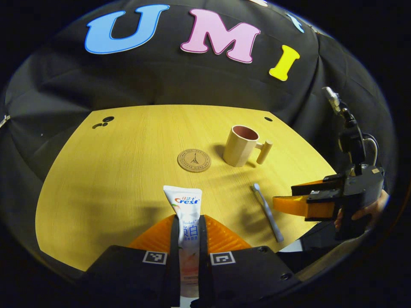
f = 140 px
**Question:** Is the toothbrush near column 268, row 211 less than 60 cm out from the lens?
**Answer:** yes

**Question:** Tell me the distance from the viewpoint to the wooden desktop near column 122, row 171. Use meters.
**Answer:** 0.280 m

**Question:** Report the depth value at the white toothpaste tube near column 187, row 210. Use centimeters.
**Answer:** 12.9 cm

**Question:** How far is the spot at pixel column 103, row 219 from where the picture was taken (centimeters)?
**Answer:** 17.8 cm

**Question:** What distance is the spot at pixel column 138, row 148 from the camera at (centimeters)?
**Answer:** 35.4 cm

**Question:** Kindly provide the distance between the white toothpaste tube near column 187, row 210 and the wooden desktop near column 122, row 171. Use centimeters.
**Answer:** 23.3 cm

